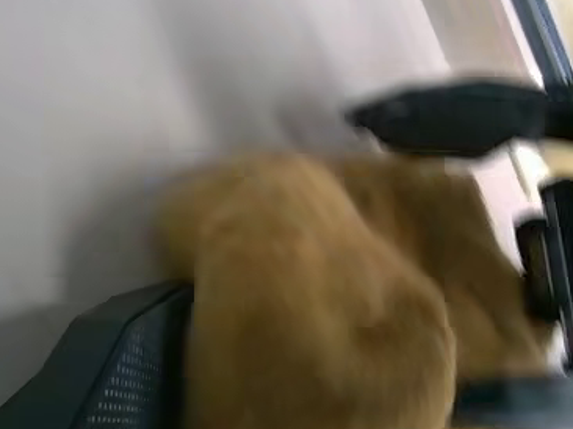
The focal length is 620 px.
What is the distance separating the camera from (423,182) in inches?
6.78

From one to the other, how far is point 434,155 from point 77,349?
0.408ft

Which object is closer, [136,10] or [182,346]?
[182,346]

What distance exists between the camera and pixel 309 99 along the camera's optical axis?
169 mm

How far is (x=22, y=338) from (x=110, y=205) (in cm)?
2.6

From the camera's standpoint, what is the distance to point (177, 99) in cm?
12.4

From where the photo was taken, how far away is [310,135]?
0.163 m

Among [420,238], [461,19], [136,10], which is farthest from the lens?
[461,19]

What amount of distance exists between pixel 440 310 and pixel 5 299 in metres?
0.062

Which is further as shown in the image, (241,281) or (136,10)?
(136,10)

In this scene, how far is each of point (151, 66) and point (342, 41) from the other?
94 millimetres

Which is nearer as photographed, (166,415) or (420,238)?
(166,415)

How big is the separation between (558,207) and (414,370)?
0.108m

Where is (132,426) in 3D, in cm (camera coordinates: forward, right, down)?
(7.2, -1.8, 2.5)

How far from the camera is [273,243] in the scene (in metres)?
0.089

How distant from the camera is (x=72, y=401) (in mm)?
65

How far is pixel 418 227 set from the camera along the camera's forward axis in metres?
0.168

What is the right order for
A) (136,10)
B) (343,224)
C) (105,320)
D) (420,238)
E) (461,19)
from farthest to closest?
(461,19) > (420,238) > (136,10) > (343,224) > (105,320)

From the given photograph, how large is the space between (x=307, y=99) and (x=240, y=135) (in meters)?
0.038

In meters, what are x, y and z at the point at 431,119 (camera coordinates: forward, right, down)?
(0.160, 0.038, -0.024)

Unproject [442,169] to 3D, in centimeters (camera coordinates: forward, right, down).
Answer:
(17.6, 4.5, -1.3)

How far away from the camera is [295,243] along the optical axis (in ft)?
0.295

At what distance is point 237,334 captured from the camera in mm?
84
